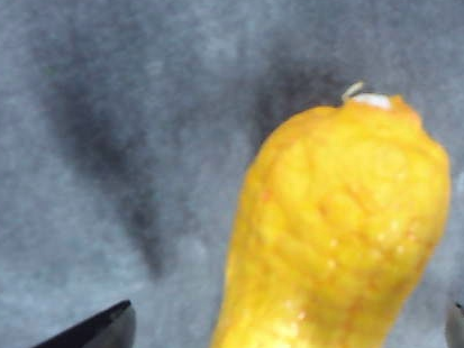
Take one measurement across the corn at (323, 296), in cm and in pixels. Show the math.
True span ≈ 3.9 cm
Edge pixels: (225, 273), (398, 314)
Apparent span = √((398 − 225)² + (314 − 273)²) = 178 px
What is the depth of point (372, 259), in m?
0.10
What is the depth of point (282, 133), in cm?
10.1
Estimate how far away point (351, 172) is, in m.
0.09
